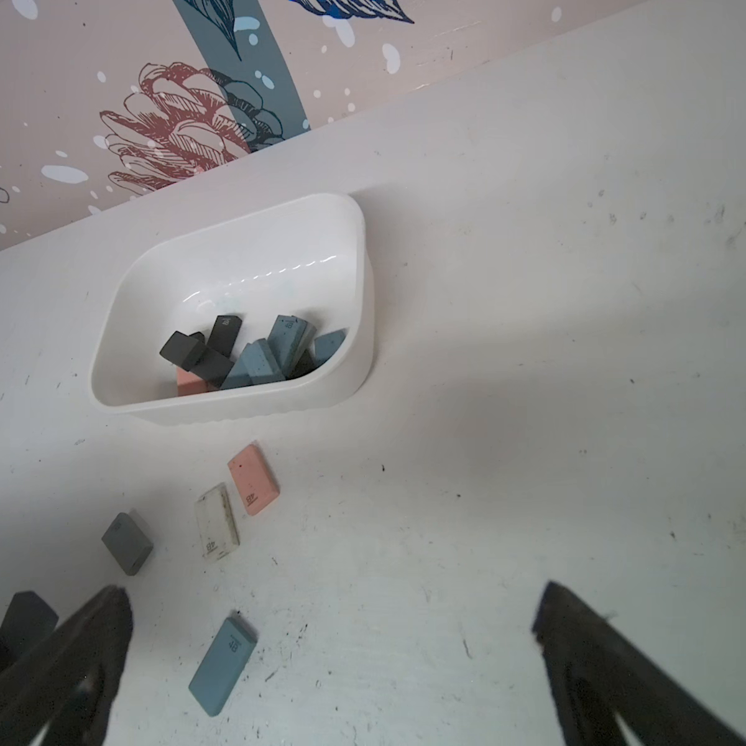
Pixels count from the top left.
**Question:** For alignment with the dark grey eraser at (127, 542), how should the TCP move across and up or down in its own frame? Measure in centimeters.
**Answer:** left 17 centimeters; down 18 centimeters

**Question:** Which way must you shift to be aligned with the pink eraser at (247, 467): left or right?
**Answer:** left

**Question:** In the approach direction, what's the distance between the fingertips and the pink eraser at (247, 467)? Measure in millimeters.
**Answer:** about 193 millimeters

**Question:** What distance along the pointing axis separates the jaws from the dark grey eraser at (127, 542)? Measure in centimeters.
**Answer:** about 18 centimeters

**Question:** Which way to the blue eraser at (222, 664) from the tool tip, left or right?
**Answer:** left

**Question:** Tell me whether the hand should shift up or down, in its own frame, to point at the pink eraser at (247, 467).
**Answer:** down

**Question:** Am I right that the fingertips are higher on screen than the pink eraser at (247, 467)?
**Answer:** no

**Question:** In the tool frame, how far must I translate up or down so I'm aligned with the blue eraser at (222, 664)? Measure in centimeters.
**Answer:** down 19 centimeters

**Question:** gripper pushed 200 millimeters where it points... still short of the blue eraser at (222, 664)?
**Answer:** no

